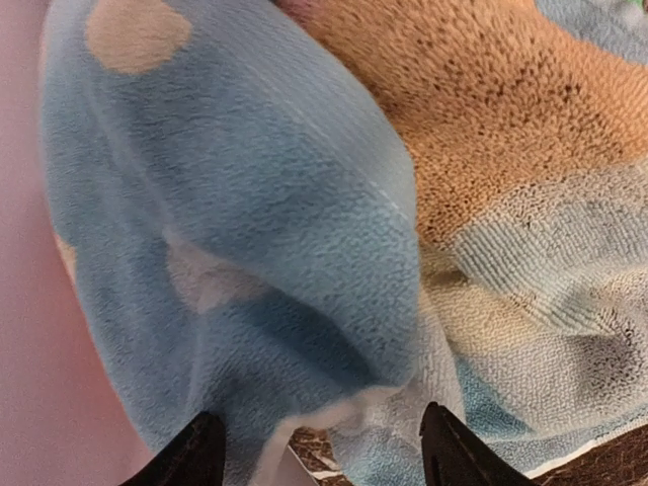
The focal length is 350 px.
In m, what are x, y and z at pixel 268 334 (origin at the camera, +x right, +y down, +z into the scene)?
(-0.013, 0.025, 0.093)

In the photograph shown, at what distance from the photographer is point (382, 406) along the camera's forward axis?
10.4 cm

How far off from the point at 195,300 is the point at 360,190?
0.06 metres

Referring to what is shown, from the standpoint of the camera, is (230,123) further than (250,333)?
No

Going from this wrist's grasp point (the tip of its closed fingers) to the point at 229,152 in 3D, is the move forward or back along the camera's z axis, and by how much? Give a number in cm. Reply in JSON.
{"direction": "back", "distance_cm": 1.8}

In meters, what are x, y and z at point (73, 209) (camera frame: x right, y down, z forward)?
(-0.093, -0.013, 0.111)

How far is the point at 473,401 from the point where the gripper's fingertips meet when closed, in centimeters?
5.1

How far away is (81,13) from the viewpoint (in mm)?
66

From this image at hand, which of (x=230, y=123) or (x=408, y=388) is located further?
(x=408, y=388)

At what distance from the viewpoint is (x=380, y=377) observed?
0.301 feet

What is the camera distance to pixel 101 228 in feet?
0.36

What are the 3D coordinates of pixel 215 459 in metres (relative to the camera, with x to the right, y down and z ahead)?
(-0.023, 0.049, 0.067)

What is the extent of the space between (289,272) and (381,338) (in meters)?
0.03

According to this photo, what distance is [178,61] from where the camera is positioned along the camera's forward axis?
6.5 centimetres

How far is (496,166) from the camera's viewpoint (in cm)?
6.8

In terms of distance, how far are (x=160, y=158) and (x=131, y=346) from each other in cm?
7.4

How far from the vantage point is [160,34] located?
0.06m

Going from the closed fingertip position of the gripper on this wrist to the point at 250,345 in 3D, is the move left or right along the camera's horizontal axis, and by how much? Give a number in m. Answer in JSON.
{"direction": "left", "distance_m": 0.020}

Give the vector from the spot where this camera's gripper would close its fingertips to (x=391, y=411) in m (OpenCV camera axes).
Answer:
(0.022, 0.001, 0.011)

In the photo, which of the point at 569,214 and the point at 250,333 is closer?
the point at 569,214

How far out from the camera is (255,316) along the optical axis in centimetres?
9.5

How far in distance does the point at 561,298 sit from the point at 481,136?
2.13 inches

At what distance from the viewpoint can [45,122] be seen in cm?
9.4

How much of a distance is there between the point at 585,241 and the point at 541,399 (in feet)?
0.17
